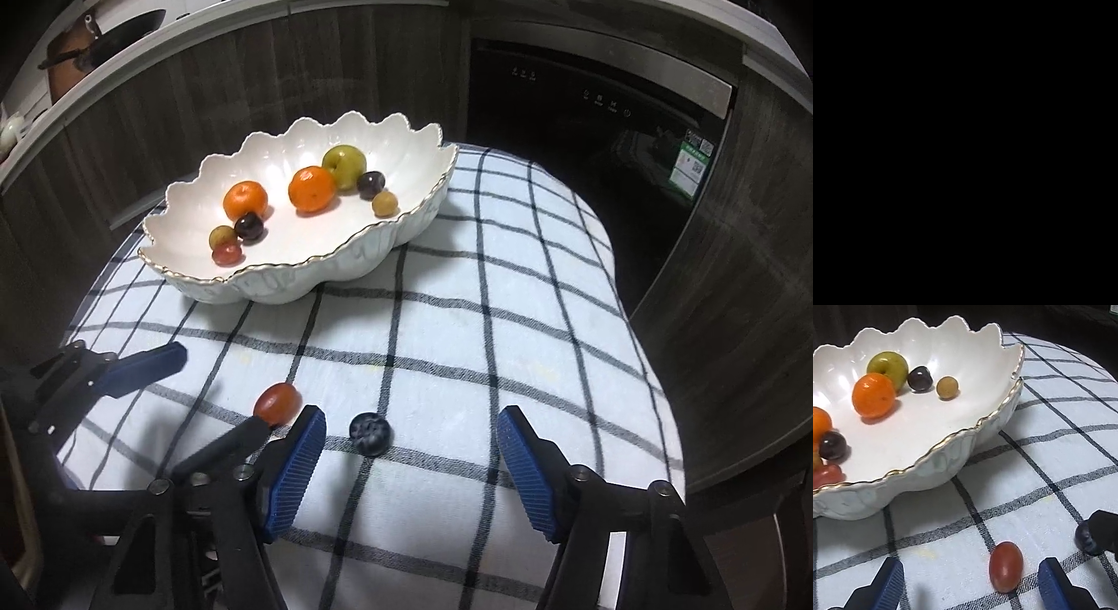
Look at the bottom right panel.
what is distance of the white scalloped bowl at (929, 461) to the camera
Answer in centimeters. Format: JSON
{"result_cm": 12.6}

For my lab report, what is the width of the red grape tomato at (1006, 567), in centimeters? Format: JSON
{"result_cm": 1.9}

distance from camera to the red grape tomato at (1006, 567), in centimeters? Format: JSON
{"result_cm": 13.8}

